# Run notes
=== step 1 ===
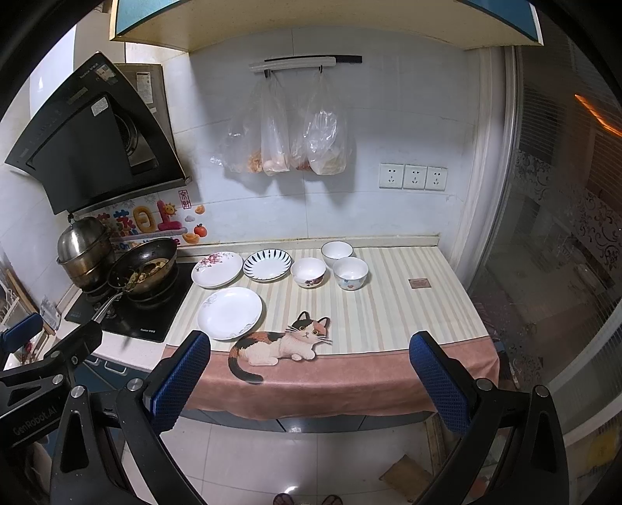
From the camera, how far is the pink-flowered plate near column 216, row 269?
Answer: Roughly 89.6cm.
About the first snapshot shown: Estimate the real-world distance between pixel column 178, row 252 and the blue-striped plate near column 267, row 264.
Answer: Roughly 44.8cm.
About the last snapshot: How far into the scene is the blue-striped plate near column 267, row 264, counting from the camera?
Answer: Roughly 89.6cm.
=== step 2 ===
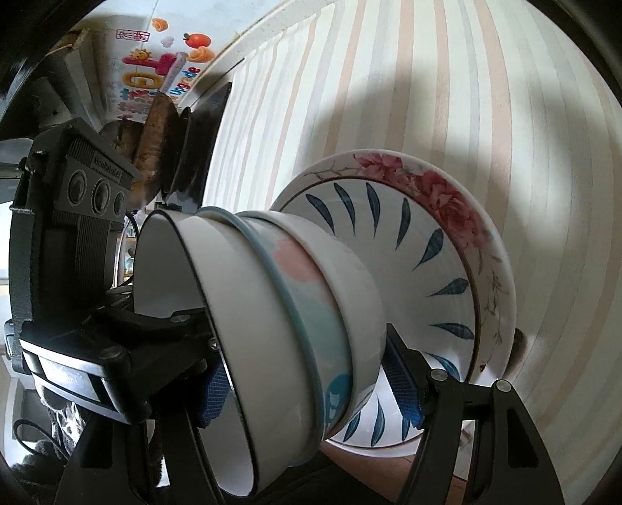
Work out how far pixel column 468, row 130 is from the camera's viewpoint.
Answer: Roughly 10.8cm.
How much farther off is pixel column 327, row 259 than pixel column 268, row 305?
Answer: Roughly 2.0cm.
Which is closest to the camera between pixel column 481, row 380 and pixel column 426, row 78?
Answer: Pixel column 481, row 380.
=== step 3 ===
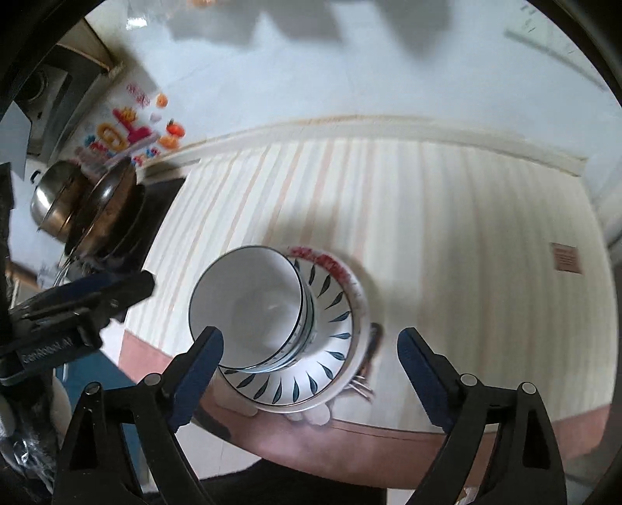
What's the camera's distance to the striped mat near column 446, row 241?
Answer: Roughly 28.5cm.
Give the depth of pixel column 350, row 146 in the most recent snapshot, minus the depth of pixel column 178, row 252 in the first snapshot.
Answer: -56.9cm.
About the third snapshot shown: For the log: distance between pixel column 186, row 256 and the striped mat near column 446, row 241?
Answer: Roughly 43.1cm.
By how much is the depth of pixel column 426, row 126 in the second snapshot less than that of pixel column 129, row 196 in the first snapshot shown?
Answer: 58.7cm.
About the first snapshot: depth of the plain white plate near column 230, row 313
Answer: Roughly 71.5cm.
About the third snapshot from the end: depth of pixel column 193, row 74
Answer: Roughly 53.0cm.
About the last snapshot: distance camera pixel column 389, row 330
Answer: Roughly 26.5cm.
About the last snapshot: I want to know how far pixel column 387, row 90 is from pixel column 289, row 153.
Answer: Roughly 22.5cm.
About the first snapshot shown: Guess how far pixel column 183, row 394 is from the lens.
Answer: Roughly 8.3cm.
